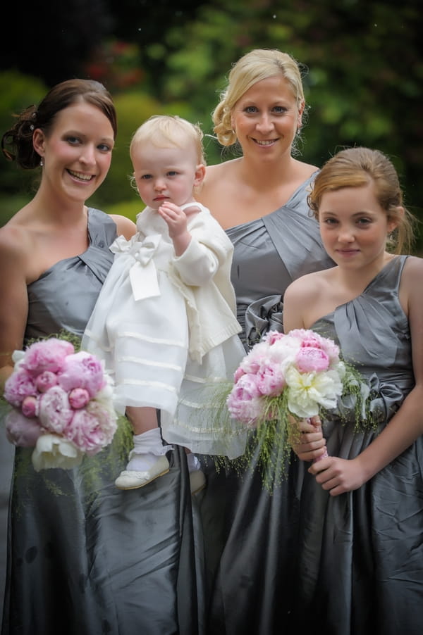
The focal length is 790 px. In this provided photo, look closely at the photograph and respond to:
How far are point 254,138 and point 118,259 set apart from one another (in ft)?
2.42

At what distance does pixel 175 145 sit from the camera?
2693 millimetres

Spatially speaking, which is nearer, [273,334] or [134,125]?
[273,334]

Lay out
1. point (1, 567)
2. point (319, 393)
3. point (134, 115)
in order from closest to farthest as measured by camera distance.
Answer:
1. point (319, 393)
2. point (1, 567)
3. point (134, 115)

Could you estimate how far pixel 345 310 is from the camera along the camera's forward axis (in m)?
2.62

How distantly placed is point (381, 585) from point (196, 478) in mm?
733

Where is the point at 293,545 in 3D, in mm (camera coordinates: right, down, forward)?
(280, 778, 2709)

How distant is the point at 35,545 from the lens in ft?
8.73

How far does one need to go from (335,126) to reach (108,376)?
8.21 ft

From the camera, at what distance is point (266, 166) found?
3141 mm

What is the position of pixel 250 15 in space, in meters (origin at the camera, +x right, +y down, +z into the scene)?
(0.20, -1.58, 4.15)

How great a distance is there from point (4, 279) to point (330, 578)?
1473 mm

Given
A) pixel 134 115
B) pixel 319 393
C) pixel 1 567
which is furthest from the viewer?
pixel 134 115

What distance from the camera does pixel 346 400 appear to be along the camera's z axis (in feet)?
8.23

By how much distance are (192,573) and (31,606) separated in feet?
1.83

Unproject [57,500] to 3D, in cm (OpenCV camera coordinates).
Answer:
(-51, 60, 262)

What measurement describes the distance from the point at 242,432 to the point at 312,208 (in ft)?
2.71

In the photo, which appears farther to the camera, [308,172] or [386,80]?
[386,80]

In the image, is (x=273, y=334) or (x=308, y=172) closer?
(x=273, y=334)

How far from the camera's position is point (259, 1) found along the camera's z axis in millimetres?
4164

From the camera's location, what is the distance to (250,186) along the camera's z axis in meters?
3.21

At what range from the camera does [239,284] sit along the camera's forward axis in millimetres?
3029

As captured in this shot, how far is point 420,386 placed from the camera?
2543 mm
